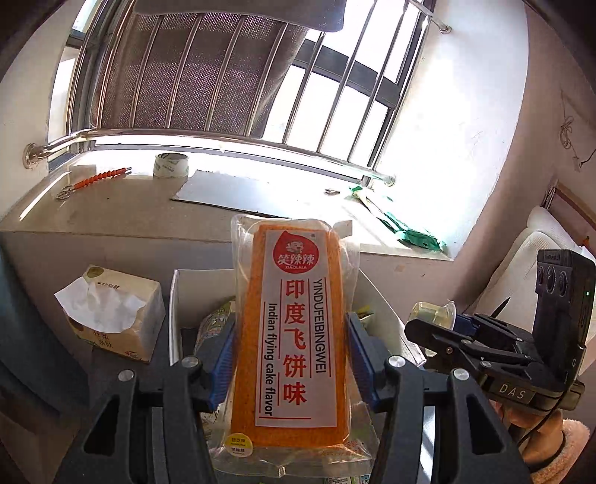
Question: How much distance lies between the surface at (212, 200) and the surface at (334, 162), point to point? Give it in mm. A rough figure will do.
Answer: 511

Question: Guess how far the surface at (334, 162) is from the lens. Give it in mm. A rough figure will do.
Answer: 764

Question: Say the depth of the surface at (414, 282). Give it in mm. A rough figure will do.
Answer: 588

